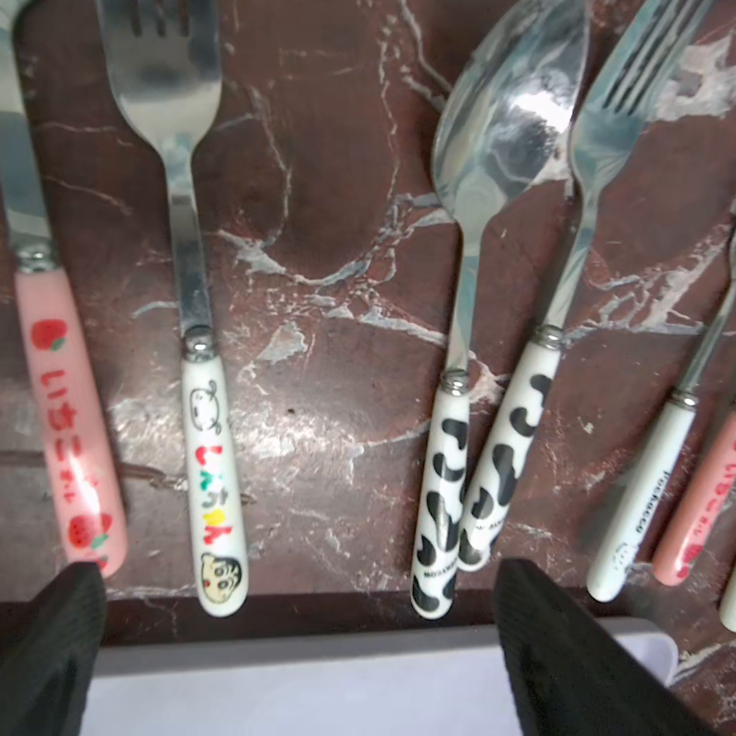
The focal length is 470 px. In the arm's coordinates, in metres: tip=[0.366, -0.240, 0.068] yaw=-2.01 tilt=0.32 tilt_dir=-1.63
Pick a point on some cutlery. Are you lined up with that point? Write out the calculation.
Cutlery: pixel (501, 132)
Spot straight below the gripper: (248, 436)
Error right in the picture ≈ 0.061 m
Error up in the picture ≈ 0.078 m
Picture right, in the arm's axes = (cos(yaw), sin(yaw)) = (cos(-2.01), sin(-2.01)) = (-0.425, -0.905)
Picture up, in the arm's axes = (-sin(yaw), cos(yaw)) = (0.905, -0.425)
Move = error right * picture right + error up * picture up = 0.061 * (-0.425, -0.905) + 0.078 * (0.905, -0.425) = (0.045, -0.088) m
Goal = tip + move = (0.366, -0.240) + (0.045, -0.088) = (0.411, -0.328) m
Distance to move = sqrt(0.045^2 + (-0.088)^2) = 0.099 m
Lined up (within 0.02 m)? 0.099 >= 0.02, so no
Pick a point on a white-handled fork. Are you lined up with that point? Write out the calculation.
White-handled fork: pixel (216, 490)
Spot straight below the gripper: (248, 436)
Error right in the picture ≈ -0.011 m
Error up in the picture ≈ -0.006 m
Picture right, in the arm's axes = (cos(yaw), sin(yaw)) = (cos(-2.01), sin(-2.01)) = (-0.425, -0.905)
Picture up, in the arm's axes = (-sin(yaw), cos(yaw)) = (0.905, -0.425)
Move = error right * picture right + error up * picture up = -0.011 * (-0.425, -0.905) + (-0.006) * (0.905, -0.425) = (-0.001, 0.013) m
Goal = tip + move = (0.366, -0.240) + (-0.001, 0.013) = (0.365, -0.227) m
Distance to move = sqrt((-0.001)^2 + 0.013^2) = 0.013 m
Lined up (within 0.02 m)? 0.013 < 0.02, so yes
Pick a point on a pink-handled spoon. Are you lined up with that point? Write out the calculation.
Pink-handled spoon: pixel (69, 432)
Spot straight below the gripper: (248, 436)
Error right in the picture ≈ -0.043 m
Error up in the picture ≈ 0.017 m
Picture right, in the arm's axes = (cos(yaw), sin(yaw)) = (cos(-2.01), sin(-2.01)) = (-0.425, -0.905)
Picture up, in the arm's axes = (-sin(yaw), cos(yaw)) = (0.905, -0.425)
Move = error right * picture right + error up * picture up = -0.043 * (-0.425, -0.905) + 0.017 * (0.905, -0.425) = (0.034, 0.032) m
Goal = tip + move = (0.366, -0.240) + (0.034, 0.032) = (0.400, -0.208) m
Distance to move = sqrt(0.034^2 + 0.032^2) = 0.047 m
Lined up (within 0.02 m)? 0.047 >= 0.02, so no
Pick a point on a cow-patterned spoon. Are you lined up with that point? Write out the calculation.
Cow-patterned spoon: pixel (435, 520)
Spot straight below the gripper: (248, 436)
Error right in the picture ≈ 0.057 m
Error up in the picture ≈ -0.033 m
Picture right, in the arm's axes = (cos(yaw), sin(yaw)) = (cos(-2.01), sin(-2.01)) = (-0.425, -0.905)
Picture up, in the arm's axes = (-sin(yaw), cos(yaw)) = (0.905, -0.425)
Move = error right * picture right + error up * picture up = 0.057 * (-0.425, -0.905) + (-0.033) * (0.905, -0.425) = (-0.054, -0.038) m
Goal = tip + move = (0.366, -0.240) + (-0.054, -0.038) = (0.312, -0.278) m
Distance to move = sqrt((-0.054)^2 + (-0.038)^2) = 0.066 m
Lined up (within 0.02 m)? 0.066 >= 0.02, so no
